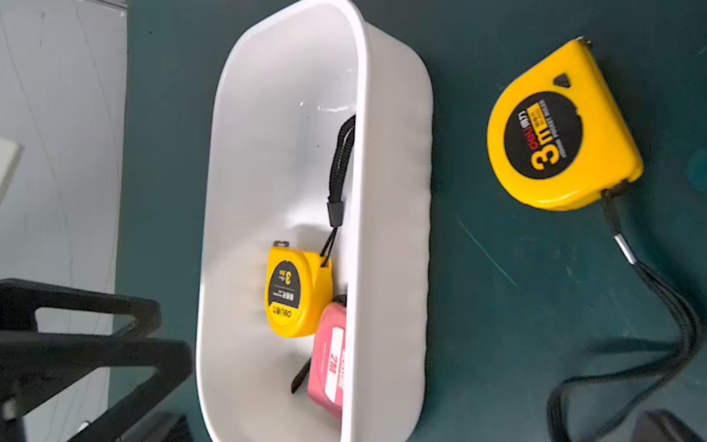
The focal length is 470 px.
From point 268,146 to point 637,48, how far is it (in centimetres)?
25.2

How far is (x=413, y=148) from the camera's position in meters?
0.25

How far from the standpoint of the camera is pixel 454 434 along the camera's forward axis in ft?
0.82

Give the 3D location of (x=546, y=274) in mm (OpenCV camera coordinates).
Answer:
(91, 23, 215)

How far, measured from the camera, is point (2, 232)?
65.9 centimetres

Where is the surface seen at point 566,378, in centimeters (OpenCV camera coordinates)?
(9.5, 6.4, 20.6)

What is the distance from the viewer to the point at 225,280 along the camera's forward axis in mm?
344

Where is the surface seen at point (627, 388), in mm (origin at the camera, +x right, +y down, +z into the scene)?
(112, 63, 188)

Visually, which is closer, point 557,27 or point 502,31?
point 557,27

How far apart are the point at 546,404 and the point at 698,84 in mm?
142

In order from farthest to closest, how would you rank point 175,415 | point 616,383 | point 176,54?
point 176,54 → point 616,383 → point 175,415

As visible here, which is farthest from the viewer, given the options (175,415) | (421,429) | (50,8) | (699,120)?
(50,8)

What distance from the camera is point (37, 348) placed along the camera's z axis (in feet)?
0.59

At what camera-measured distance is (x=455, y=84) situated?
260 mm

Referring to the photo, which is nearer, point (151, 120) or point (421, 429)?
point (421, 429)

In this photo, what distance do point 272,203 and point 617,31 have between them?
0.25m

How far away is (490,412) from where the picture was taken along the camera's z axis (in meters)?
0.23

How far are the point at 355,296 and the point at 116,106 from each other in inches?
25.96

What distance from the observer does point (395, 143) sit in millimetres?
241

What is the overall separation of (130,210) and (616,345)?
639mm

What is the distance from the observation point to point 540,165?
0.19m

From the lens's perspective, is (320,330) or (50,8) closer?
(320,330)

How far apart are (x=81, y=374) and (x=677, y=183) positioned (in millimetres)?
241
